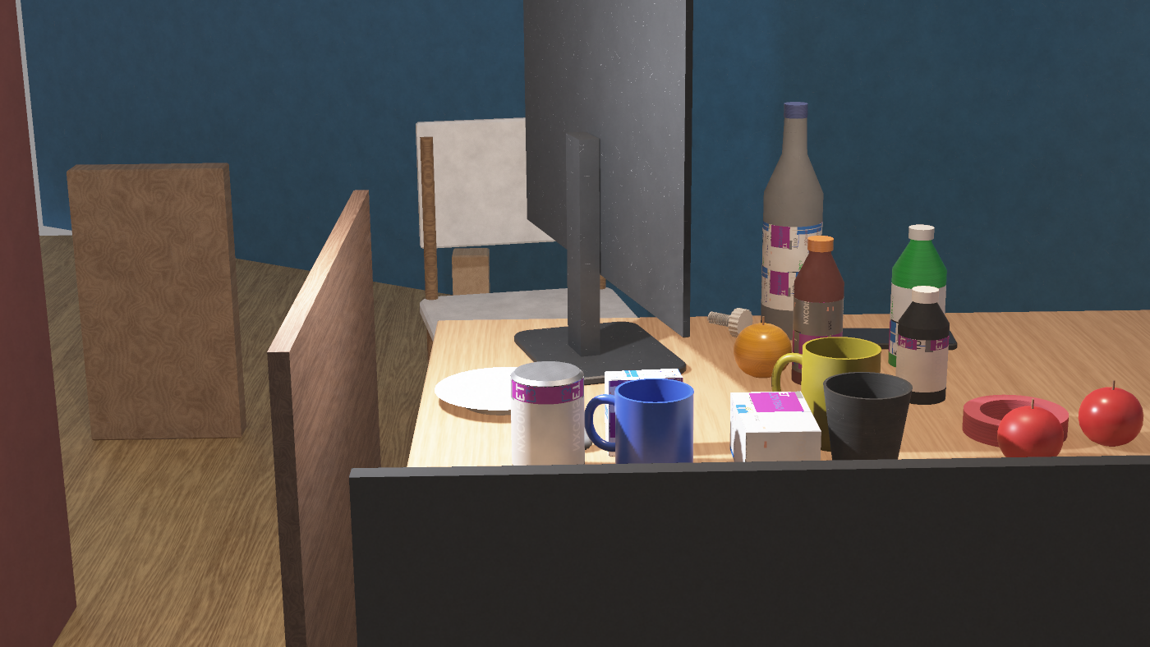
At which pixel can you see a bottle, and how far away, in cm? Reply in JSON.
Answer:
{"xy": [923, 346], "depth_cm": 186.6}

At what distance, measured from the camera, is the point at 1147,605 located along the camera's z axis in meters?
1.339

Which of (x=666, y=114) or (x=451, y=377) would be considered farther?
(x=451, y=377)

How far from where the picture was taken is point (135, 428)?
4.124m

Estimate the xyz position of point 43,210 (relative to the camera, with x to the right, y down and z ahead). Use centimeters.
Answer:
(-209.1, -44.4, 650.0)

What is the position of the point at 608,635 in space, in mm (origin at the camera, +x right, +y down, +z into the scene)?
(27, 252, 1336)

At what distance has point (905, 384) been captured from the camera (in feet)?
5.477

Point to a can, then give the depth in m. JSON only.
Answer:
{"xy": [547, 414], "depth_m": 1.631}

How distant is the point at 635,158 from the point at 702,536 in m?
0.650

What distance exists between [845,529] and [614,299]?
91.72 inches

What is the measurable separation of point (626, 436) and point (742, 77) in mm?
3161

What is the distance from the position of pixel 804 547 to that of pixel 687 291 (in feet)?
1.589

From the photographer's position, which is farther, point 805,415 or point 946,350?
point 946,350

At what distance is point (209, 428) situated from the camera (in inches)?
162.55

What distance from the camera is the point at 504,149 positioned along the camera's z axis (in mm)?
3594

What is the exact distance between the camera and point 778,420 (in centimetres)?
164.7

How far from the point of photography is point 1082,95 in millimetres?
4165

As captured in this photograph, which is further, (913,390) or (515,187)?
(515,187)

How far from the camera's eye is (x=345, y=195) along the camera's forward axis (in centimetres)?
560.9
